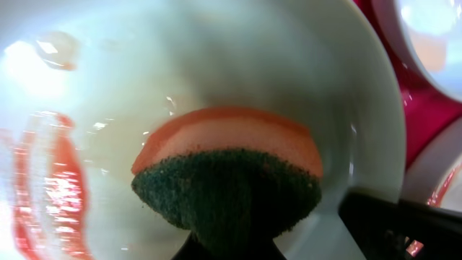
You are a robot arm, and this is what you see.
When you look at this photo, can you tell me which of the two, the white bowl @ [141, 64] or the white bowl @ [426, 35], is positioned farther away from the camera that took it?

The white bowl @ [426, 35].

